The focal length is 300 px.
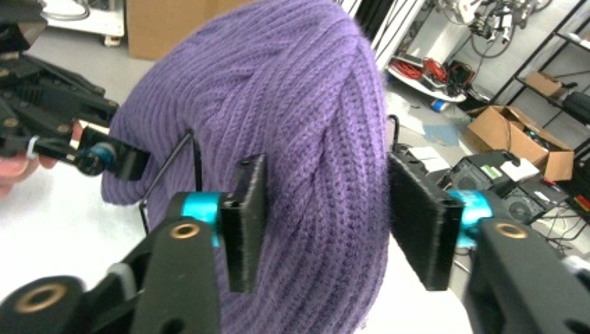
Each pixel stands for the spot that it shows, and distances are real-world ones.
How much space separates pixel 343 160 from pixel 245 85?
6.6 centimetres

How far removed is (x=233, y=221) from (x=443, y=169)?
1733 millimetres

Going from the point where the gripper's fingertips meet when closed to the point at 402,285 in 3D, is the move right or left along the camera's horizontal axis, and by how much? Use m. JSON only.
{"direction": "right", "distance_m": 0.112}

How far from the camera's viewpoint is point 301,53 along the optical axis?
0.099 meters

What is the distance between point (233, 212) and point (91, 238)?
25.0cm

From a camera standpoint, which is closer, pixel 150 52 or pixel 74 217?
pixel 74 217

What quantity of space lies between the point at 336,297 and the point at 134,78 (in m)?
1.670

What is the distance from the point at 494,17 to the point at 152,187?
2900 millimetres

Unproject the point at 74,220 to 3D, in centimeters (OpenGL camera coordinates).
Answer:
(-19.5, -4.8, -26.5)

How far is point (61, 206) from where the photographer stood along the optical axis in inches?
10.60

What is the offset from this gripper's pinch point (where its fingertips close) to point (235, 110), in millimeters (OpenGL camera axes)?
(-33, 30, -13)

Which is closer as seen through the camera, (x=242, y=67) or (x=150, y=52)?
(x=242, y=67)

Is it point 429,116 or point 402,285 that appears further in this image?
point 429,116

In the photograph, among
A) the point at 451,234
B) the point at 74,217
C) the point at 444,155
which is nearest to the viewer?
the point at 451,234

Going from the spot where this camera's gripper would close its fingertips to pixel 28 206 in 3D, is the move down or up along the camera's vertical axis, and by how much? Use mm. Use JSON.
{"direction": "down", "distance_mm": 29}

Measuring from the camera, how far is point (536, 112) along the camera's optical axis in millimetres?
2610

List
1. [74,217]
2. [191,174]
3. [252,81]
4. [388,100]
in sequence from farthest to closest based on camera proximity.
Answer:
[388,100]
[74,217]
[191,174]
[252,81]

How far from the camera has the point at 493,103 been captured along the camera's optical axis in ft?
8.955

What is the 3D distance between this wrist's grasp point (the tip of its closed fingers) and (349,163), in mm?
27

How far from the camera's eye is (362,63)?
0.307ft

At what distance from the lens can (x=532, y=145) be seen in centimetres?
198.8

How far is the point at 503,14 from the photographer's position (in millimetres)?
2303

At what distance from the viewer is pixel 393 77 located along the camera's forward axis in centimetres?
280.6

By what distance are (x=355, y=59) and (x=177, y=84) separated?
0.338 feet

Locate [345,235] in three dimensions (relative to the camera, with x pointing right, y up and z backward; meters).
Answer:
(0.015, -0.020, -0.087)

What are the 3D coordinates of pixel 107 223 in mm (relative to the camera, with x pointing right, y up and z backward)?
(-170, -52, -273)

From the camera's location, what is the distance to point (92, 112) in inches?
8.95
